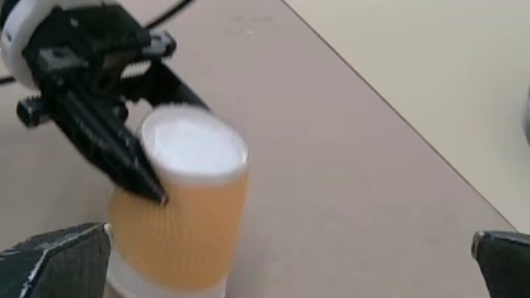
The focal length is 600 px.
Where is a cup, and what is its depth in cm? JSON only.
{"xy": [172, 254], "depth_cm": 28.4}
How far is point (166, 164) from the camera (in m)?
0.268
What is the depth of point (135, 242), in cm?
28.6
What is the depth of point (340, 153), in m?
0.448
